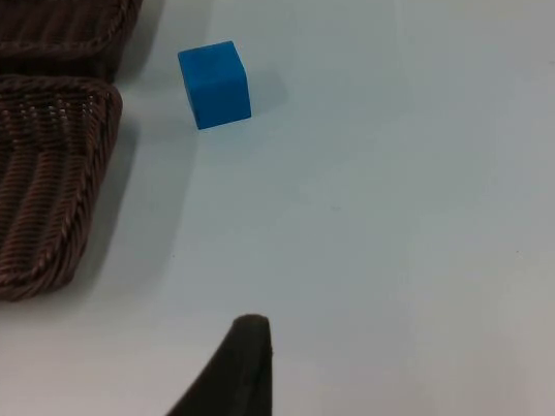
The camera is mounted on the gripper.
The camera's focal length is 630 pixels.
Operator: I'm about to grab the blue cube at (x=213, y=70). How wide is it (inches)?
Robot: 1.9
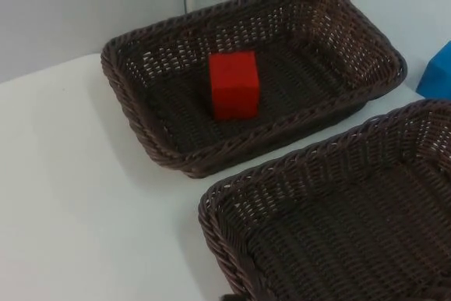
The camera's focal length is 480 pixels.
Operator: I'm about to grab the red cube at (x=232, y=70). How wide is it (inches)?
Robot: 1.9
